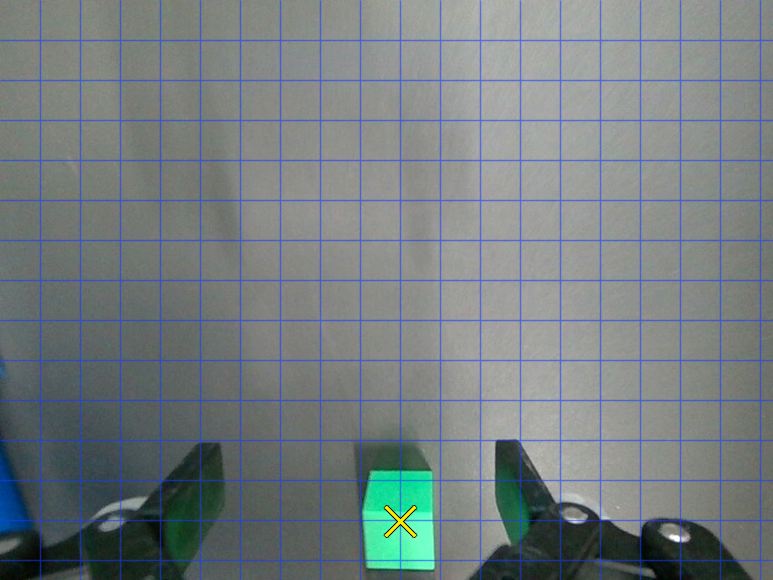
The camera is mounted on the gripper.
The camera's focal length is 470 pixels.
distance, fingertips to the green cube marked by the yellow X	8.0 cm
